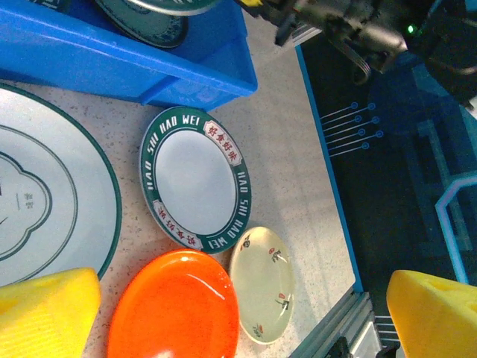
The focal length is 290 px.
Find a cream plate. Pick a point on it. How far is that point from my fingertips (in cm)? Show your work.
Where the fingertips would meet: at (242, 285), depth: about 9.3 cm
Cream plate: at (262, 277), depth: about 41.9 cm
Ahead = object depth - fingertip depth = 41.9 - 9.3 = 32.6 cm
Right of the fingertips: about 3.4 cm
Down from the fingertips: about 10.9 cm
Distance = sqrt(ahead^2 + right^2 + down^2) = sqrt(32.6^2 + 3.4^2 + 10.9^2) = 34.5 cm
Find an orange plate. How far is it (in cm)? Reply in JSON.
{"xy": [177, 309], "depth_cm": 29.3}
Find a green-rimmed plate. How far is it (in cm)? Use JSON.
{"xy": [161, 30], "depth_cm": 35.4}
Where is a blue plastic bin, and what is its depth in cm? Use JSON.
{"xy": [75, 51], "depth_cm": 20.4}
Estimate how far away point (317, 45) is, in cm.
80.3
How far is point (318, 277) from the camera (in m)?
0.56
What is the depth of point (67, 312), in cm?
7.9
